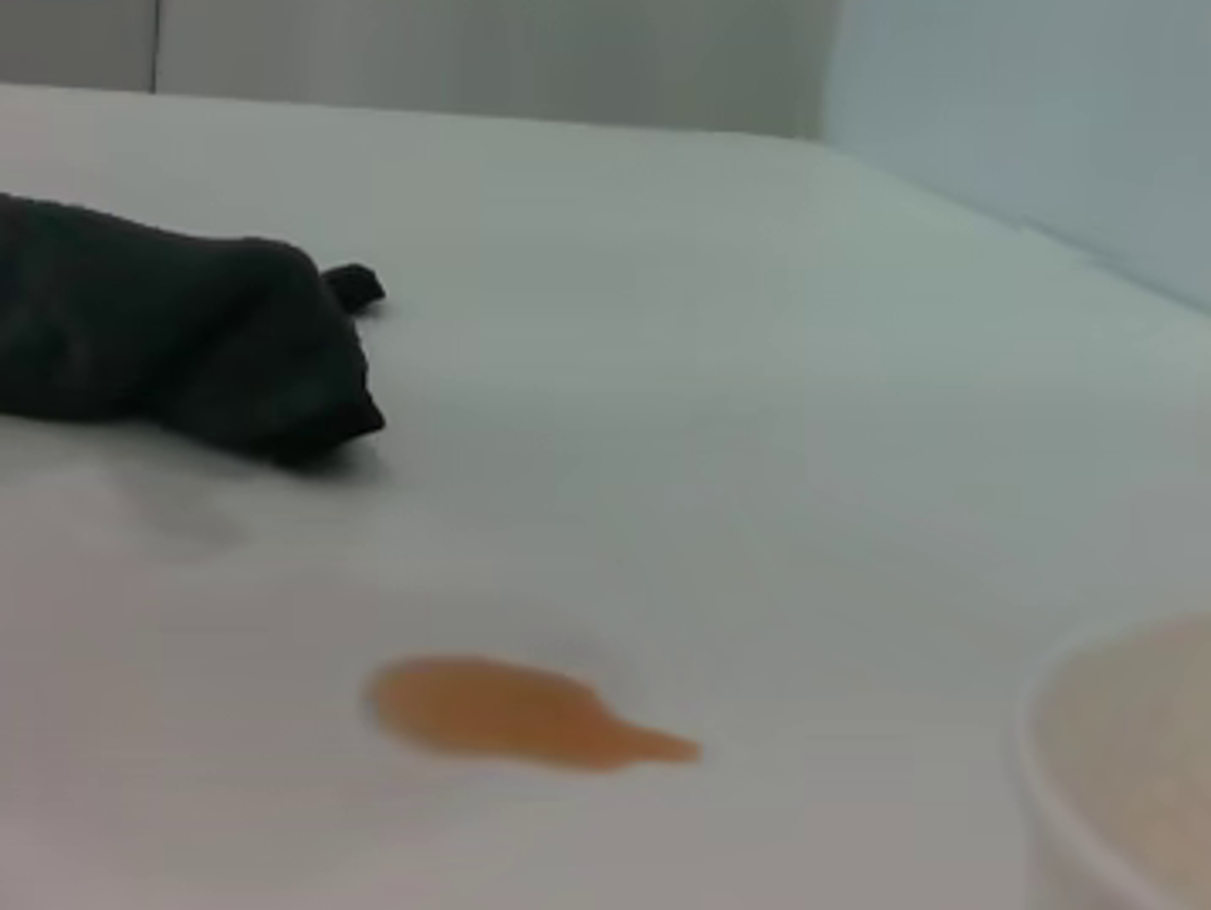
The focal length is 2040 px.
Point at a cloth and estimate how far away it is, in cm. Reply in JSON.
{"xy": [35, 309], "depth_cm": 41.0}
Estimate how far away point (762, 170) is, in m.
0.798
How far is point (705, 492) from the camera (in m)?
0.458
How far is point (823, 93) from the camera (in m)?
0.890
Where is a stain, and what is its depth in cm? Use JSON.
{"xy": [448, 705], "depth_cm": 33.9}
